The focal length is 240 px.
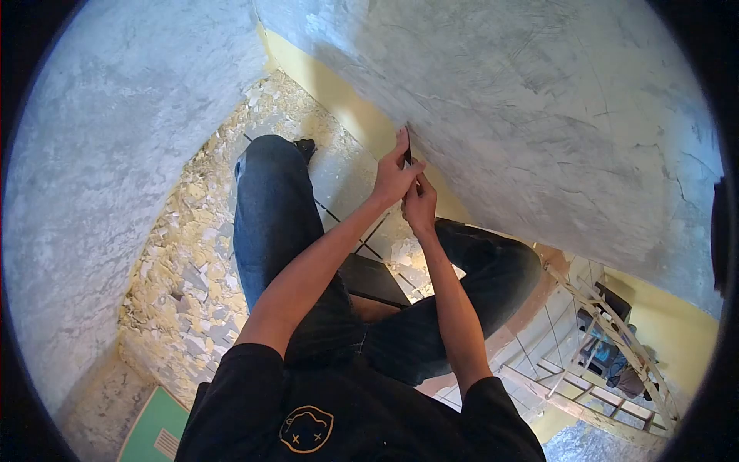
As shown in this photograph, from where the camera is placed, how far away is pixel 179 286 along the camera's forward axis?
0.800m

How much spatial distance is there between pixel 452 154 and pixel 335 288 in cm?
32.8

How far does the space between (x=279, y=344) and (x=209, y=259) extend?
758 millimetres

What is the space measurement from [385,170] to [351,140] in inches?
18.79

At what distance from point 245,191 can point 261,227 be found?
0.180 feet

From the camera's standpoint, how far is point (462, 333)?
0.363 metres

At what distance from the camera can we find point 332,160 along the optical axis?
31.93 inches

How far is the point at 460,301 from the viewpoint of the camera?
38.4 centimetres

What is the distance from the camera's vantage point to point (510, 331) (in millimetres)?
1089

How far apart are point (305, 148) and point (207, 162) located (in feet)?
1.263

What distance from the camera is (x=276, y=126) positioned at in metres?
0.755

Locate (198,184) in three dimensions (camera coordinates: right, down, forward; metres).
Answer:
(-0.635, -0.194, 0.717)

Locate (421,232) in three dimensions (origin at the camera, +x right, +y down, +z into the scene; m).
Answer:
(0.099, -0.006, 0.421)

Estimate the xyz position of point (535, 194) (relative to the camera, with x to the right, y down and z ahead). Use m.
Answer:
(0.230, -0.057, 0.258)

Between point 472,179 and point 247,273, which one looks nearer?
point 247,273

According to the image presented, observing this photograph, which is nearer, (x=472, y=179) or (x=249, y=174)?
(x=249, y=174)

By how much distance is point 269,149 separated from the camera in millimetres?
284

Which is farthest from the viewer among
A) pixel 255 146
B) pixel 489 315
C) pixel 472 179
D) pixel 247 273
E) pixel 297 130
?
pixel 297 130

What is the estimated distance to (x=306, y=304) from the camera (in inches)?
12.65

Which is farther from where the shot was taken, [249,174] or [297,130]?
[297,130]

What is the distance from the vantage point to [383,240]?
900mm

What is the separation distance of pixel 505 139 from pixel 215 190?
0.905 m

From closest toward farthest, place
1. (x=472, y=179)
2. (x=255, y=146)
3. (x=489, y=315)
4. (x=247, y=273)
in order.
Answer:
(x=255, y=146)
(x=247, y=273)
(x=472, y=179)
(x=489, y=315)
